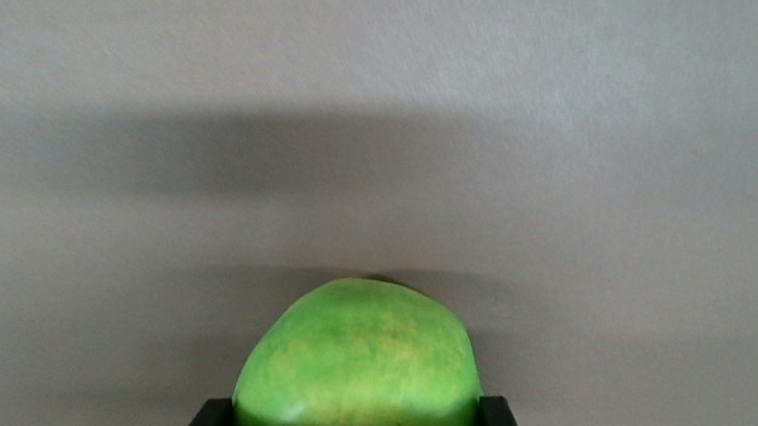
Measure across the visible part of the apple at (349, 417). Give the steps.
Actual size ≈ 6.3 cm
Edges: (236, 417), (474, 417)
Size in the image = 474 − 236 = 238 px
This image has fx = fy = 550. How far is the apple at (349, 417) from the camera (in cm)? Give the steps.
Depth = focal length × actual size / size in the image = 550 × 6.3 / 238 = 14.6 cm
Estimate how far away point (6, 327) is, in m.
0.204
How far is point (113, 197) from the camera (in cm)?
19.3
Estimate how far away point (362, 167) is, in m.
0.189
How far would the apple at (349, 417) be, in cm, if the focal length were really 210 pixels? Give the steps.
Depth = focal length × actual size / size in the image = 210 × 6.3 / 238 = 5.6 cm
